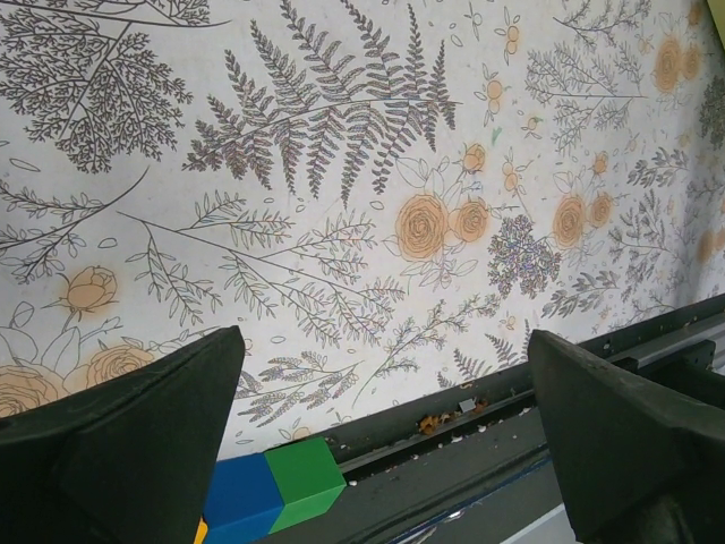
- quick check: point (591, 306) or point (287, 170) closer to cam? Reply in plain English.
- Of point (591, 306) and point (287, 170), the camera is closer to point (287, 170).
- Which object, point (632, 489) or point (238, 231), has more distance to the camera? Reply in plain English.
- Between point (632, 489) and point (238, 231), the one lying at greater depth is point (238, 231).
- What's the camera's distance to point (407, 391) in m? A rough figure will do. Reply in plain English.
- Point (407, 391) appears at a camera distance of 0.31 m.
